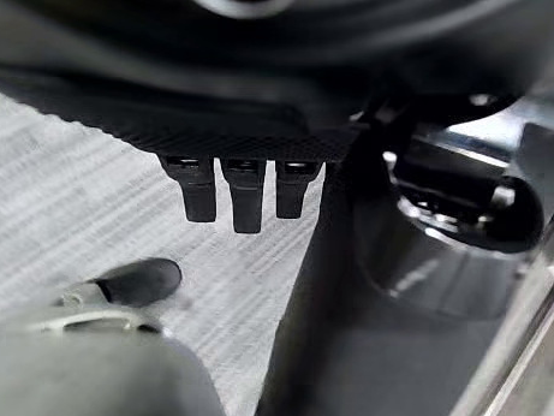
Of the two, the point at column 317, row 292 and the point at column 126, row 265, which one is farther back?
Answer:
the point at column 126, row 265
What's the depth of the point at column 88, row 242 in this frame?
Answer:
58.7 cm
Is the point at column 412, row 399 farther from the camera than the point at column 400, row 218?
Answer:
yes
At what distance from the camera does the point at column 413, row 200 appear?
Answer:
7.3 cm
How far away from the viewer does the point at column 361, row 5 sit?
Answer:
4.9 cm
